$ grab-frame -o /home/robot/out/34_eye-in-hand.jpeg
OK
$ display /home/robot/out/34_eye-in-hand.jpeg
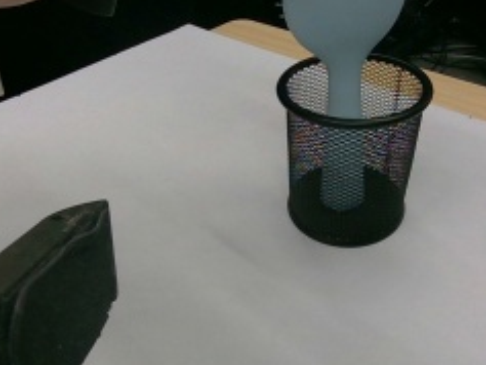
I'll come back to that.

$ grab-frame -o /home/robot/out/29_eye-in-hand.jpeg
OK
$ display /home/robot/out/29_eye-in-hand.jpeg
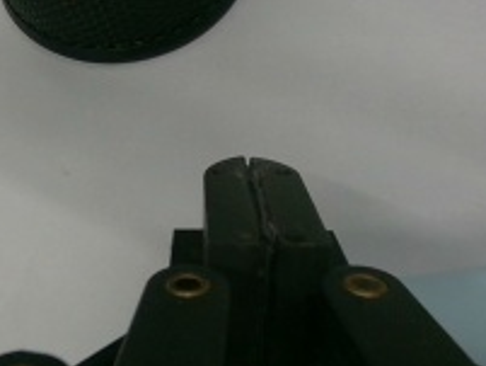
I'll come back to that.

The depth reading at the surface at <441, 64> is 0.150 m.
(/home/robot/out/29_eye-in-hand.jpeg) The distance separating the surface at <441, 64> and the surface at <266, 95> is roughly 0.049 m.
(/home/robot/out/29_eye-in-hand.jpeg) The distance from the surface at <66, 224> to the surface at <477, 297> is 0.098 m.
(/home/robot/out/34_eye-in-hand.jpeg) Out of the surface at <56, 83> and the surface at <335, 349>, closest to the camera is the surface at <335, 349>.
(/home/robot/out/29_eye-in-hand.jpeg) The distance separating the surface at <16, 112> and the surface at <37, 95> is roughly 0.008 m.
